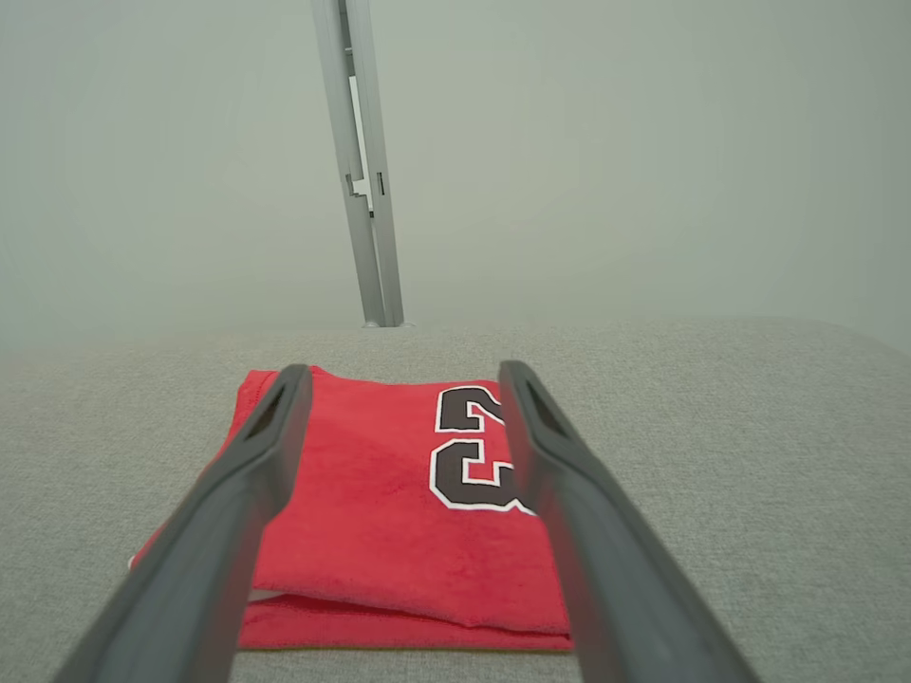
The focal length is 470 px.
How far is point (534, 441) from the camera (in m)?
0.086
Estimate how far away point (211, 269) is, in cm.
89.4
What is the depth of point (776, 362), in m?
0.375
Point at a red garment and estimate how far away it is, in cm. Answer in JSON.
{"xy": [407, 556], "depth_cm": 22.5}
